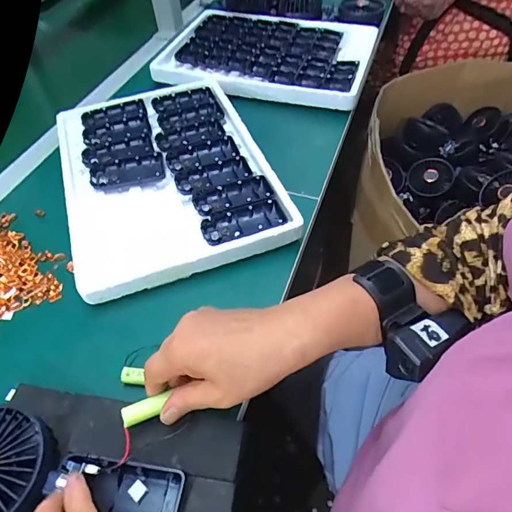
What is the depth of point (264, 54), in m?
0.662
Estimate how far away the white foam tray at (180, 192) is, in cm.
52.7
